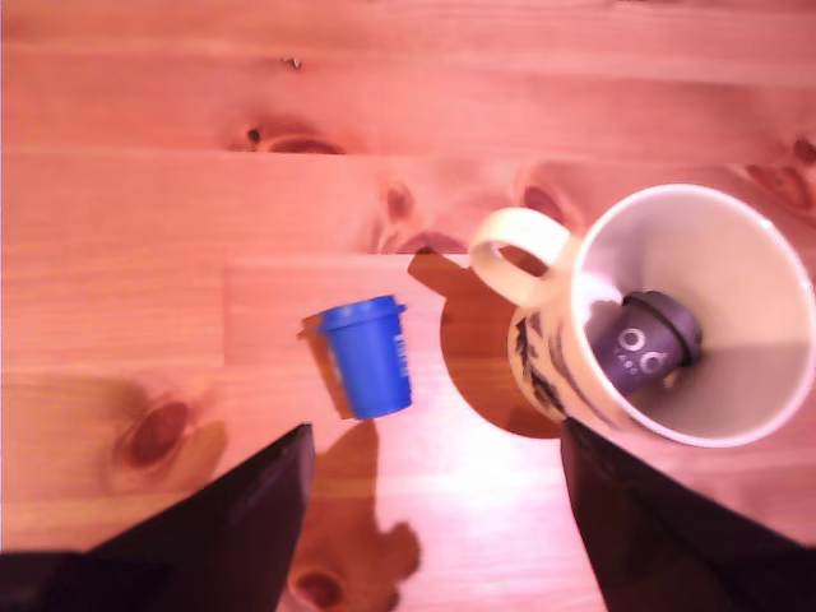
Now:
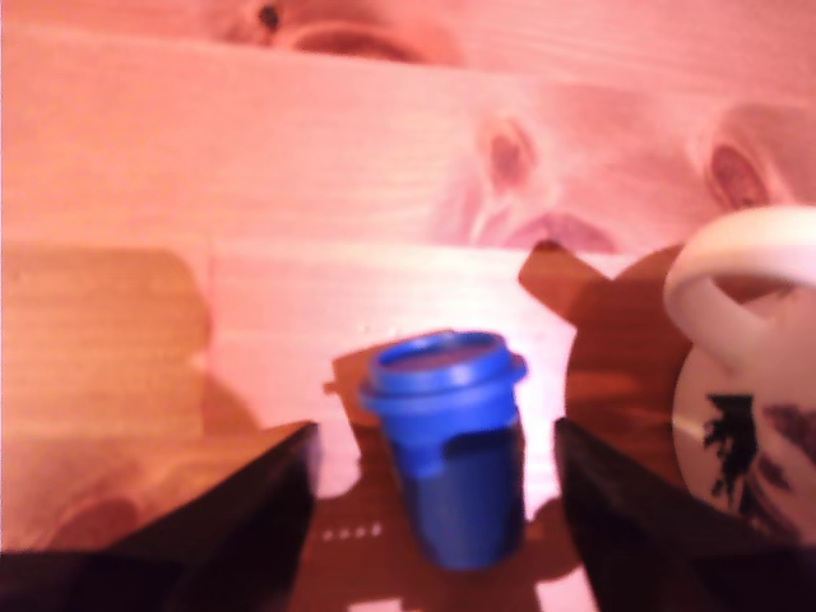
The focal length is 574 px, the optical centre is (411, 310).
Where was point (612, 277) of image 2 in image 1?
[466, 267]
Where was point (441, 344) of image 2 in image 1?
[360, 301]
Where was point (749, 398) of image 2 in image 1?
[525, 318]
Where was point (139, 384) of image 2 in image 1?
[187, 338]
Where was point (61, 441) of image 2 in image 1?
[144, 371]
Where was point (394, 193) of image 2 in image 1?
[330, 226]
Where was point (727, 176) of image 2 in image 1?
[535, 204]
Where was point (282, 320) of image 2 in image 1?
[267, 300]
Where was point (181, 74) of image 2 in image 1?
[206, 169]
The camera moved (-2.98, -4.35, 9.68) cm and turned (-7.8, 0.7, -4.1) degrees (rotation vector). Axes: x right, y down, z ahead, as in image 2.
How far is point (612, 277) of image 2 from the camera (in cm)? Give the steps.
In image 1: (466, 267)
Lens distortion: small
With the camera's turn undone = (466, 267) rotated by (7.8, -0.7, 4.1) degrees = (466, 191)
Disparity in x = 466 - 612 = -146 px
Pixels from centre = 466 - 411 = 55 px
Depth = (focal length * move right - pixels from centre * move ahead) / disparity = (574 * (-2.98) - 55 * 9.68) / (-146) = (-1710.52 - 532.4) / (-146) = -2242.92 / (-146) = 15.4 cm
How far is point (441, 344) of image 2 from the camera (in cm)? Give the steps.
In image 1: (360, 301)
Lens distortion: small
With the camera's turn undone = (360, 301) rotated by (7.8, -0.7, 4.1) degrees = (356, 218)
Disparity in y = 218 - 344 = -126 px
Pixels from centre = 218 - 310 = -92 px
Depth = (focal length * move down - pixels from centre * move ahead) / disparity = (574 * (-4.35) - (-92) * 9.68) / (-126) = (-2496.9 - (-890.56)) / (-126) = -1606.34 / (-126) = 12.7 cm
